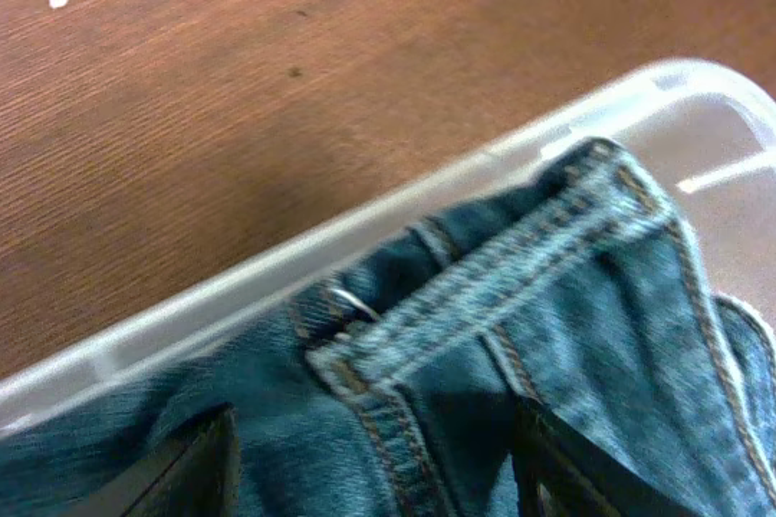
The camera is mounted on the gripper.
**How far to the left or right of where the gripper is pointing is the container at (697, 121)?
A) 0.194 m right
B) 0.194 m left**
A)

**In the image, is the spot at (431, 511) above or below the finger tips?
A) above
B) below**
B)

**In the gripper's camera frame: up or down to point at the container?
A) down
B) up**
B)

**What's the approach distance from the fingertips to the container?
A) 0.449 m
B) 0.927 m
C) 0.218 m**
C)

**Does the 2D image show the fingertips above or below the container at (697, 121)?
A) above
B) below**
B)

